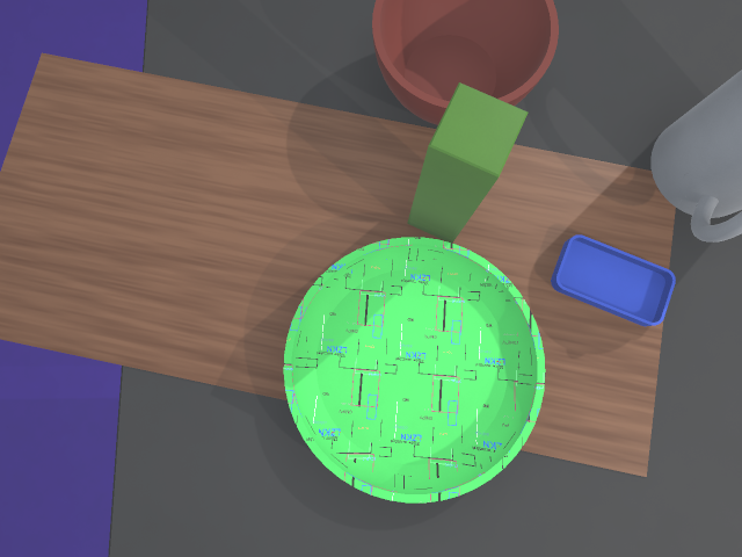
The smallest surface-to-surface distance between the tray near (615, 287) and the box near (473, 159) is 6.8 centimeters.
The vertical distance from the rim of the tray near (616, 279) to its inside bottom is 0.8 centimeters.
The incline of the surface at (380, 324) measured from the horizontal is 0 deg.
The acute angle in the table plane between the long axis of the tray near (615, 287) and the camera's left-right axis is 23 deg.
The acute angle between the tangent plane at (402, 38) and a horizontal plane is 62 deg.
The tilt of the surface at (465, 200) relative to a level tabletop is 90 deg.
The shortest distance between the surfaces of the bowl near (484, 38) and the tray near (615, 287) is 9.2 centimeters.
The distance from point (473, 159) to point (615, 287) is 17.3 centimeters.
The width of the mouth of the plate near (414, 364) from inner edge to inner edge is 14.9 centimeters.
